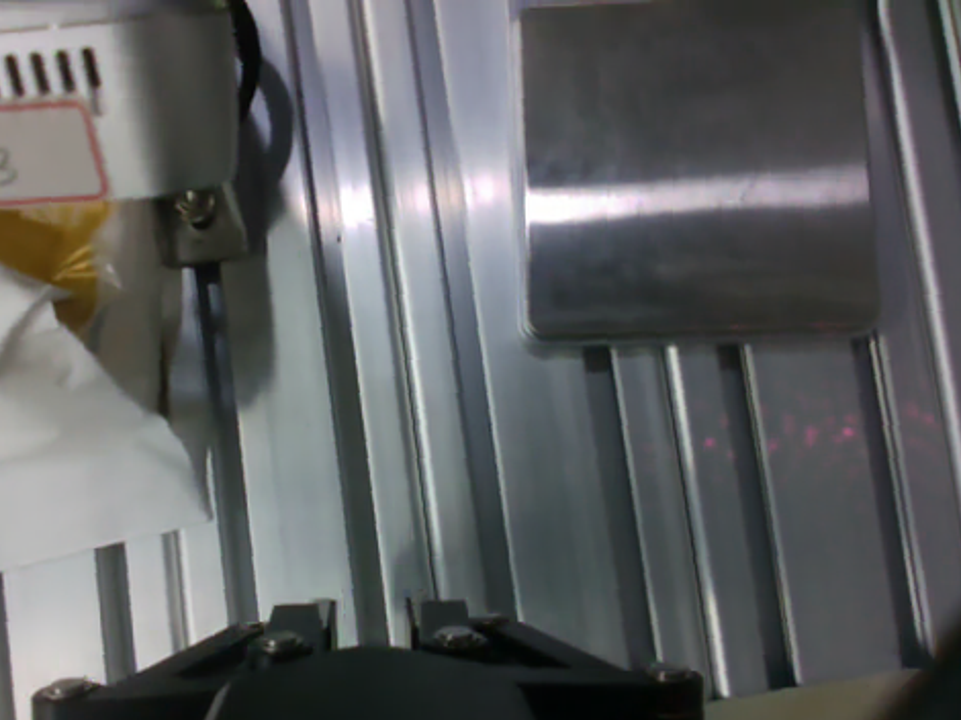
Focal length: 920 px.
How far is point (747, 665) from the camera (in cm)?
27.2
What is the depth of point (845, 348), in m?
0.28
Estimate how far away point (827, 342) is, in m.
0.28
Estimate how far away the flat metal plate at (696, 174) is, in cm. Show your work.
True size ≈ 9.5 cm
Opposite edges: (529, 172), (868, 162)
Apparent size = √((868 − 529)² + (172 − 162)²) = 339 px
Depth = focal length × true size ÷ apparent size = 920 × 9.5 ÷ 339 = 25.8 cm
